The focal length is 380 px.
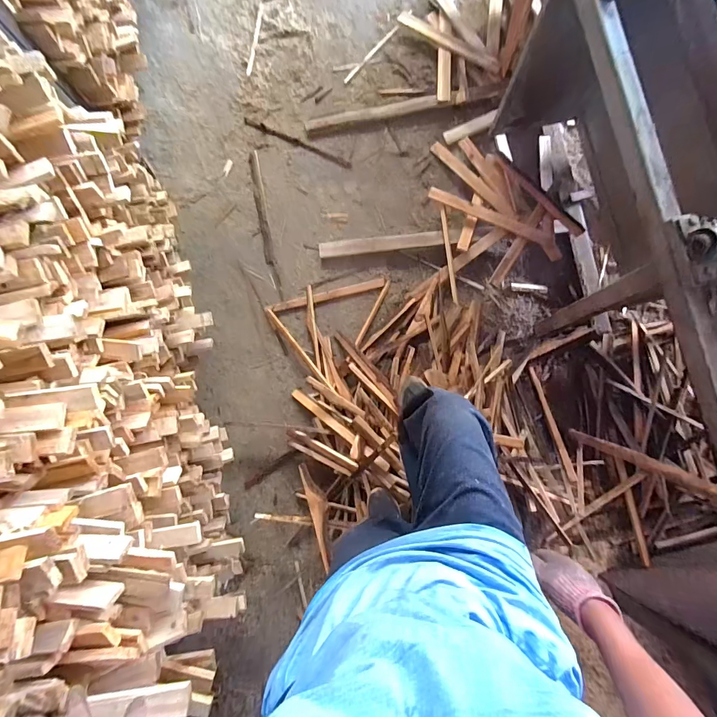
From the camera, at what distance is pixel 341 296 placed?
63.30 inches

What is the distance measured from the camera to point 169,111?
5.579 feet

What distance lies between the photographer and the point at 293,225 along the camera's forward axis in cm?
161.5

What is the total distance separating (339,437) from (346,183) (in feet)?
3.46

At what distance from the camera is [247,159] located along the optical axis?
1.67m

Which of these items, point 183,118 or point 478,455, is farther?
point 183,118

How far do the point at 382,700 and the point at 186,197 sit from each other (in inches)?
71.93

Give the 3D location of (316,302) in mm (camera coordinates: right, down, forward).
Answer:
(-170, -228, 1606)

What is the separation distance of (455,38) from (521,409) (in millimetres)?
1561

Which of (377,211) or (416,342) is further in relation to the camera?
(377,211)

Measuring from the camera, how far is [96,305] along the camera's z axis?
0.89m

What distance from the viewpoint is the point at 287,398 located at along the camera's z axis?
4.952 ft

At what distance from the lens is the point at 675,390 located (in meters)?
1.35

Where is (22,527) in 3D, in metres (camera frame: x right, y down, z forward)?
(-0.487, 0.246, 0.560)

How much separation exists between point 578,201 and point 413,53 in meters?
0.95

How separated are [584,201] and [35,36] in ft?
6.06

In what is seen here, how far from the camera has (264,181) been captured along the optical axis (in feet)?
5.43

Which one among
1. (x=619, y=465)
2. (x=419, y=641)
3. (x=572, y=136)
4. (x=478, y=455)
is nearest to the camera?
(x=419, y=641)

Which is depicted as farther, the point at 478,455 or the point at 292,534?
the point at 292,534

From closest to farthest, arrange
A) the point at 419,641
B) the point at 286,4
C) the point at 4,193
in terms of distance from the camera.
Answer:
the point at 419,641
the point at 4,193
the point at 286,4

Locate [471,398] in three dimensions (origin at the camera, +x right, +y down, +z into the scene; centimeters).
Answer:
(37.8, 13.5, 125.5)

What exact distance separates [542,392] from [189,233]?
1.58 meters

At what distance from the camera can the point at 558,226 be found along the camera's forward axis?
4.896 ft
